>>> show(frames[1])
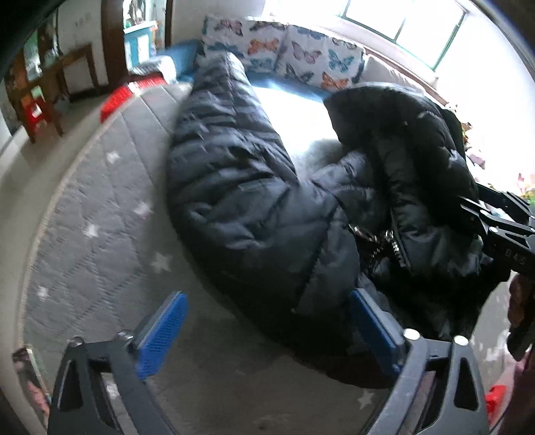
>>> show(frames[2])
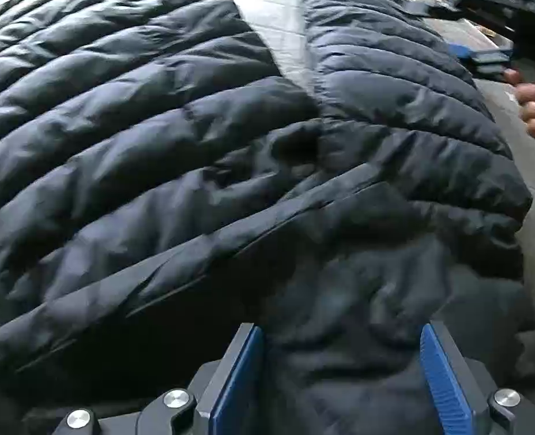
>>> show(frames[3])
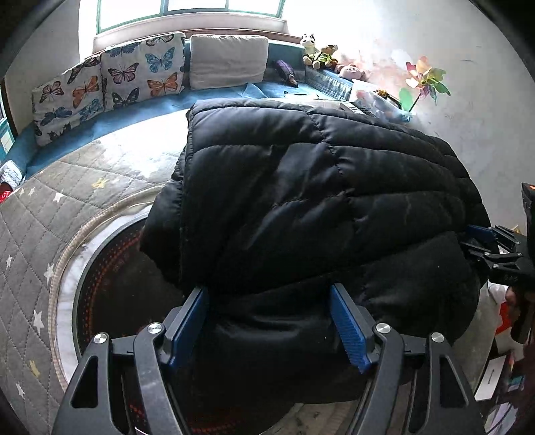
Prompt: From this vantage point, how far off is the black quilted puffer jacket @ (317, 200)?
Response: roughly 0.127 meters

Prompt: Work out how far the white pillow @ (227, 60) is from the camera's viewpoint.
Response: roughly 1.131 meters

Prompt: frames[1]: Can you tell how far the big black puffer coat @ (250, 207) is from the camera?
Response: roughly 0.161 meters

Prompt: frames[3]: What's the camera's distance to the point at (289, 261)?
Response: roughly 0.120 meters

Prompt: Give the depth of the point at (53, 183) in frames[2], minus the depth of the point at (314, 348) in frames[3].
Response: 0.079 meters

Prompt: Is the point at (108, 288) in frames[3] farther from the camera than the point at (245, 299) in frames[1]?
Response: yes

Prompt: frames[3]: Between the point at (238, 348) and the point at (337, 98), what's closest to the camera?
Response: the point at (238, 348)

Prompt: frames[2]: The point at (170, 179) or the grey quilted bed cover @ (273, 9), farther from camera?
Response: the grey quilted bed cover @ (273, 9)

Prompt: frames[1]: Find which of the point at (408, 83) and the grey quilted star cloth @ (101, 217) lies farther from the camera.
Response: the point at (408, 83)

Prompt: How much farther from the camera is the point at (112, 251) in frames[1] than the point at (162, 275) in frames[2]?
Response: 0.064 meters

